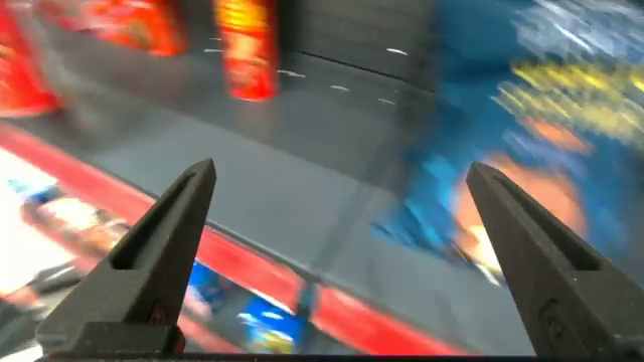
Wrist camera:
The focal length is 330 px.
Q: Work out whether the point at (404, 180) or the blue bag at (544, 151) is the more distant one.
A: The point at (404, 180).
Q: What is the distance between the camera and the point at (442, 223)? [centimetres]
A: Roughly 27.7 centimetres.
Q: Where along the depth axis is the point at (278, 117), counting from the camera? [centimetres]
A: Roughly 45.1 centimetres.
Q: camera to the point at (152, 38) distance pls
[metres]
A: Roughly 0.545 metres.
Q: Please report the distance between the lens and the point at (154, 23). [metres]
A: Roughly 0.530 metres.
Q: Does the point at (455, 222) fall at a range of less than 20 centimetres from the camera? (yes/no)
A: No.
